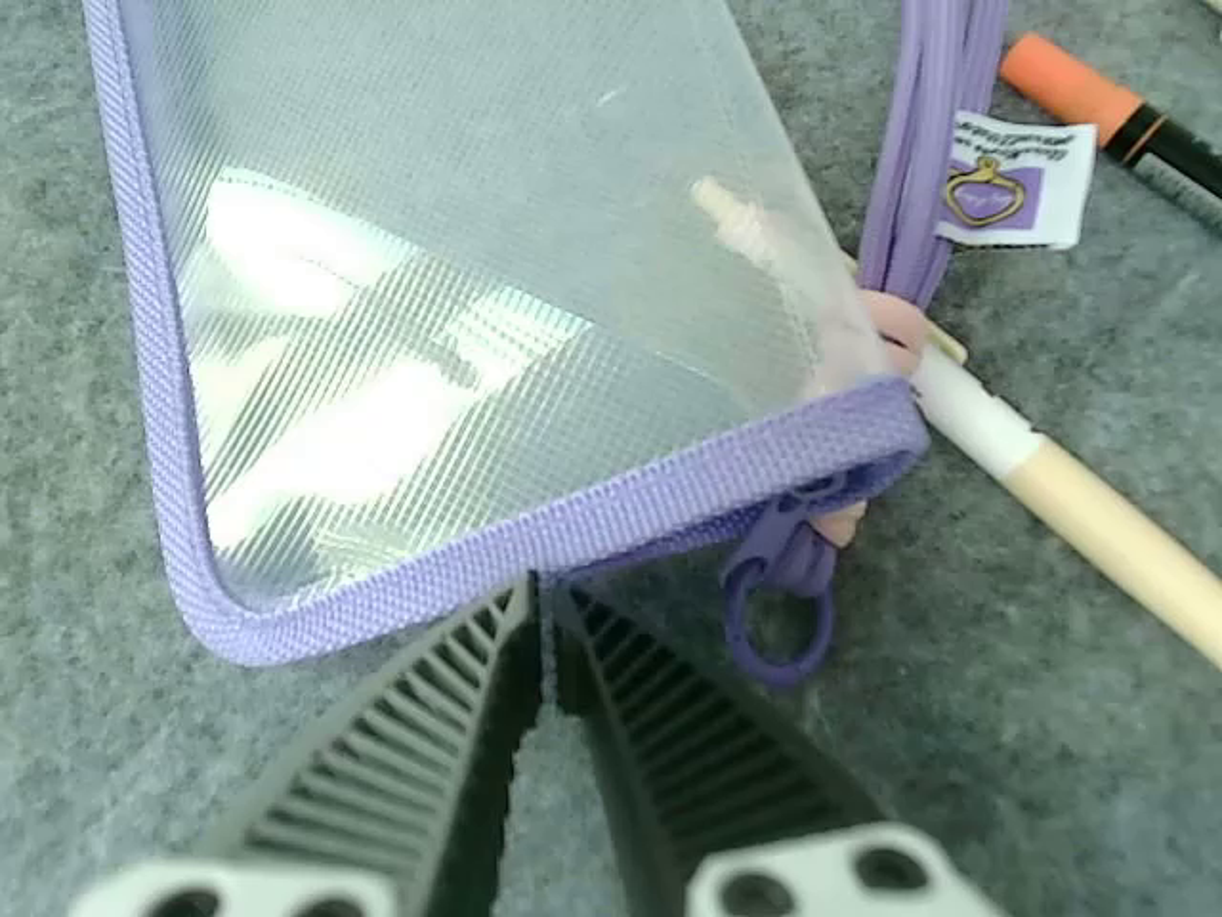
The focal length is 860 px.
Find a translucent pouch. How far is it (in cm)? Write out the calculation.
Location: (461, 342)
Opposite edges: (136, 338), (831, 238)
Span in the image = sqrt((831 - 136)^2 + (338 - 238)^2) = 702 px
Actual span: about 13.7 cm
Distance = focal length * actual span / span in the image = 860 * 13.7 / 702 = 16.8 cm
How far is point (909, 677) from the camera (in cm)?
14.4
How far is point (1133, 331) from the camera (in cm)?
15.5
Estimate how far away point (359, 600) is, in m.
0.136
